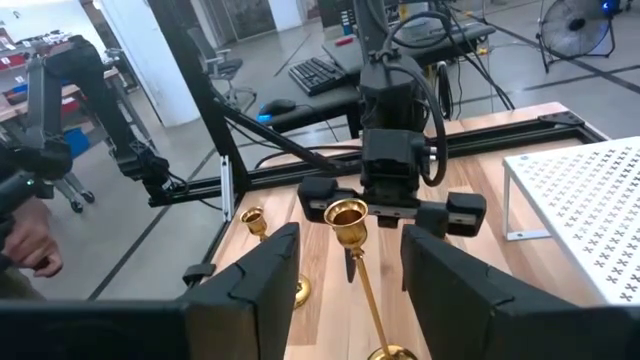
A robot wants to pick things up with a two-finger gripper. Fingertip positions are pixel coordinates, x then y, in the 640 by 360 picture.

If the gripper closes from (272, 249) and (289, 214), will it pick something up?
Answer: No

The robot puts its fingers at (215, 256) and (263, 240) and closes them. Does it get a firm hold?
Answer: No

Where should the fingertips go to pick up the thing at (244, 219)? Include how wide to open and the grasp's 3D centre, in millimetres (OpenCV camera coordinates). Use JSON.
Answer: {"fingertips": [[242, 240], [277, 223]], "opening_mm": 52, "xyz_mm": [-82, 68, 439]}

